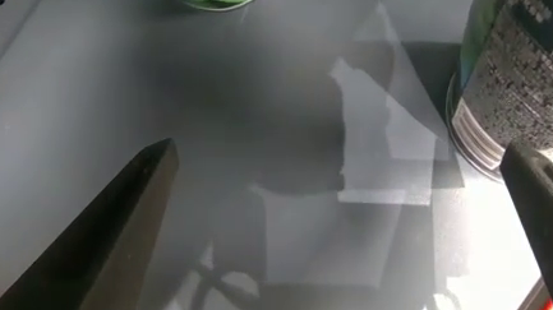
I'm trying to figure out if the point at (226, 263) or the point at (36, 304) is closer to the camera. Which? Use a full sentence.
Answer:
Weighing the point at (226, 263) against the point at (36, 304) for camera distance, the nearer is the point at (36, 304).
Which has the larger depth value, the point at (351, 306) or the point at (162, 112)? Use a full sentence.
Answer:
In terms of distance to the camera, between the point at (351, 306) and the point at (162, 112) the larger belongs to the point at (162, 112).
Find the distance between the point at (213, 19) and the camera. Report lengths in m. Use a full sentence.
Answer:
From the lens, the point at (213, 19) is about 0.205 m away.
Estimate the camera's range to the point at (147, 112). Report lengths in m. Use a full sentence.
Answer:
The camera sees the point at (147, 112) at a depth of 0.208 m.
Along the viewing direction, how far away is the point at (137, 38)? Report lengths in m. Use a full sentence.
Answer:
The z-distance from the camera to the point at (137, 38) is 0.216 m.
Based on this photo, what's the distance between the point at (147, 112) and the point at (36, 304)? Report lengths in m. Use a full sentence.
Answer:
From the point at (147, 112) to the point at (36, 304) it is 0.144 m.
